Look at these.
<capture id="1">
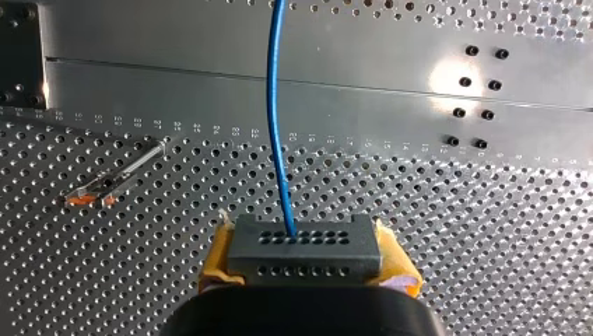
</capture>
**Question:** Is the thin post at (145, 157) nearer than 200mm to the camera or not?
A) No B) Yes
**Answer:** A

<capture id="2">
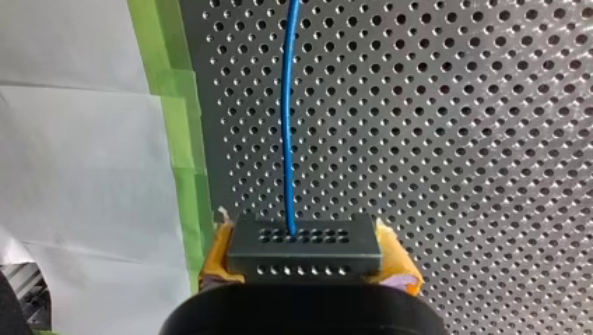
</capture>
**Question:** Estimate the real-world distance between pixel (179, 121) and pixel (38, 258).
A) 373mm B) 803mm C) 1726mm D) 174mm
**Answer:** A

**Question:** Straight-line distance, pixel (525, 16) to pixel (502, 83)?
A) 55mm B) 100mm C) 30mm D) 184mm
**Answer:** A

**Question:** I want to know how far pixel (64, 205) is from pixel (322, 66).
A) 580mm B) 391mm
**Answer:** B

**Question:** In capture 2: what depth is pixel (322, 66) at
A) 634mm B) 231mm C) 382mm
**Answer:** C

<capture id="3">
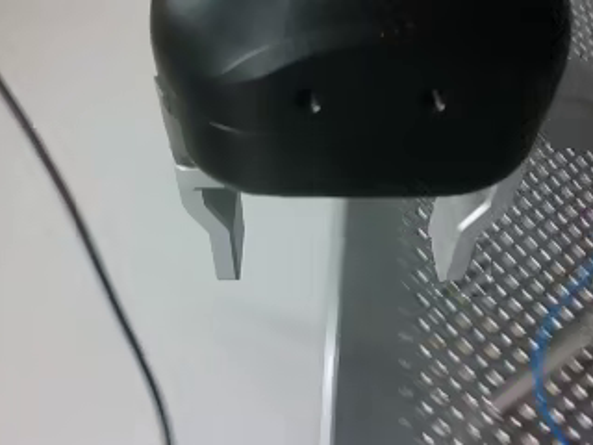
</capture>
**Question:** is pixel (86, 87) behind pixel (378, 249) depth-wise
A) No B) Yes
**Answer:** B

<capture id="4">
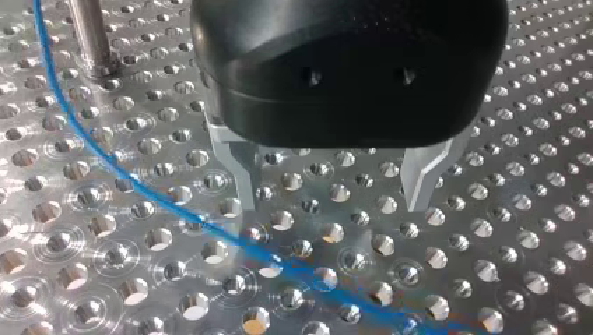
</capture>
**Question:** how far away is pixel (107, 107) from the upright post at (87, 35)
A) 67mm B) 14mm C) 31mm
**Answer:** C

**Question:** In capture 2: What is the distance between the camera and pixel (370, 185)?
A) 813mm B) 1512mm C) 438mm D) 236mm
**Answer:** C

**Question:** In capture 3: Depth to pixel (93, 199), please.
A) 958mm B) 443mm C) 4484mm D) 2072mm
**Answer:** B

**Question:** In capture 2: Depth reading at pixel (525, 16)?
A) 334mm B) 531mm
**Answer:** A

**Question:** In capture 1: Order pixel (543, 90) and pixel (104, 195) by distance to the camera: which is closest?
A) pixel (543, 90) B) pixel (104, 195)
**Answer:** B

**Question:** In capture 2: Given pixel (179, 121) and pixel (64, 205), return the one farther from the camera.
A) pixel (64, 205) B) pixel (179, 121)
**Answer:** A

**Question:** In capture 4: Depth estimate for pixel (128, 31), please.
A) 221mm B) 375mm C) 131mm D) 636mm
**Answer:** A

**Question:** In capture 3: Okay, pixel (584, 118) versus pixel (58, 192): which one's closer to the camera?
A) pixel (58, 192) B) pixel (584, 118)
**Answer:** A

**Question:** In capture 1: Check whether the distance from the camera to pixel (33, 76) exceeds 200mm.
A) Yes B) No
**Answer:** A

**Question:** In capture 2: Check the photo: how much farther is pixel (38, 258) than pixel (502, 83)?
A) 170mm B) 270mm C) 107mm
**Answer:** B

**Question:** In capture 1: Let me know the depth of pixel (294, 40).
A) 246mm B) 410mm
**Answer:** B

